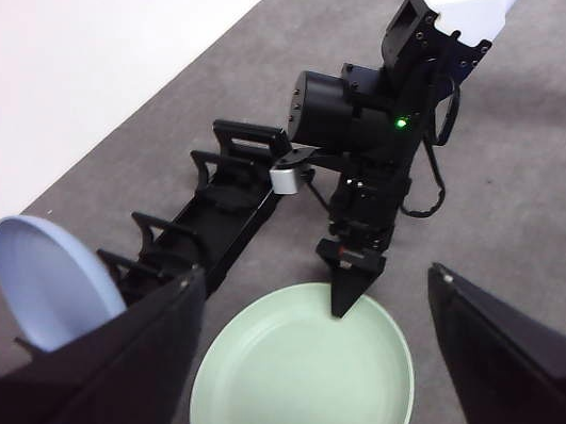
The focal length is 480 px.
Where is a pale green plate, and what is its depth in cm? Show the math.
Location: (289, 376)
Edges: (201, 360), (411, 360)
Size in pixels = 411 − 201 = 210 px
Real size ≈ 19.6 cm
Distance from the camera = focal length × real size / size in pixels = 480 × 19.6 / 210 = 44.8 cm
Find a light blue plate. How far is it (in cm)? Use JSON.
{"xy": [48, 284], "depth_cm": 49.7}
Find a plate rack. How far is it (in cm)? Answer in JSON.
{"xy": [229, 205], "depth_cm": 62.5}
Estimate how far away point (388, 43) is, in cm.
39.2
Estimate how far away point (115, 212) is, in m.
0.70
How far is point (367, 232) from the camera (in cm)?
43.7
